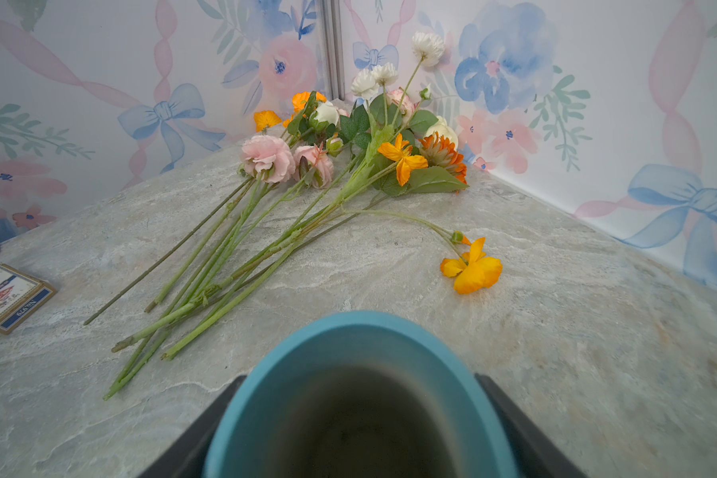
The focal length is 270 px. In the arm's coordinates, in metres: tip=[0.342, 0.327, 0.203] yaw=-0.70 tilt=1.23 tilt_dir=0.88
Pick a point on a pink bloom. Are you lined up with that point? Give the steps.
Pink bloom: at (267, 155)
Where the gripper would land if lowered vertically: (362, 462)
Gap right in the picture ~ -0.135 m
Gap up in the picture ~ 0.325 m
Picture right, in the arm's axes = (cos(yaw), sin(yaw)) = (cos(-0.70), sin(-0.70)) = (0.765, -0.644)
Picture up, in the arm's axes = (-sin(yaw), cos(yaw)) = (0.644, 0.765)
Move = gap right * picture right + gap up * picture up = -0.135 * (0.765, -0.644) + 0.325 * (0.644, 0.765) = (0.106, 0.336) m
Target = tip + move = (0.342, 0.327) + (0.106, 0.336) = (0.448, 0.663) m
Length of the move = sqrt(0.106**2 + 0.336**2) = 0.352 m
Lined up (within 0.02 m)? 0.352 >= 0.02, so no
